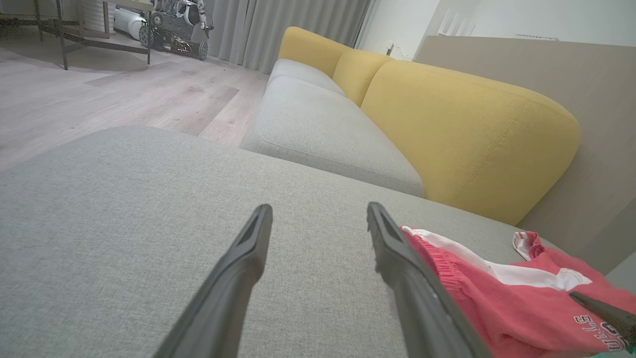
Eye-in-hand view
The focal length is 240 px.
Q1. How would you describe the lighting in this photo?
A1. The scene is evenly lit with soft, diffuse light and no harsh shadows.

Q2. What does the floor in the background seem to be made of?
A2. Light wood or wood-look planks

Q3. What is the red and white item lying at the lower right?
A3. A piece of clothing

Q4. Order the point at 583,143 and the point at 288,77 by distance to the camera: which is closest? Answer in a sentence.
A4. Checking the point at 583,143 against the point at 288,77, the one with less depth is the point at 583,143.

Q5. How much distance separates the camera from the yellow backrest seen at 472,130? Answer in a sentence.
A5. The distance between the lens and the yellow backrest seen at 472,130 is 68.5 cm.

Q6. Which is nearest the camera out of the point at 505,103 and the point at 337,26? Answer in a sentence.
A6. Between the point at 505,103 and the point at 337,26, the one that comes first in depth is the point at 505,103.

Q7. What's the front-to-back distance from the point at 560,33 to the point at 300,23, relative to the camera? Answer in a sentence.
A7. Subtracting the depth of the point at 560,33 from that of the point at 300,23 gives 215.7 cm.

